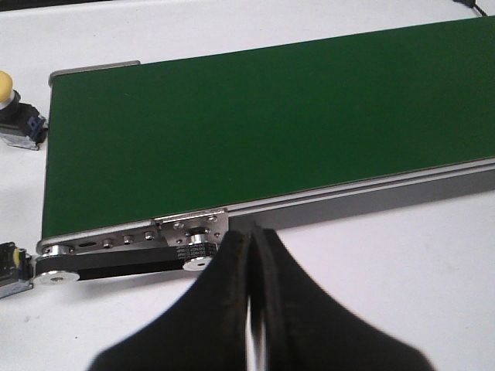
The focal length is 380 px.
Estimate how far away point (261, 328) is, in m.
0.081
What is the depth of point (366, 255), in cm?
33.0
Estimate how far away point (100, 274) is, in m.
0.269
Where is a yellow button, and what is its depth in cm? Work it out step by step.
Location: (5, 80)
Opposite edges: (6, 73), (6, 99)
Apparent span = 99 - 73 = 26 px
Actual span ≈ 2.3 cm
Distance from the camera = focal length * actual span / apparent span = 380 * 2.3 / 26 = 33.6 cm
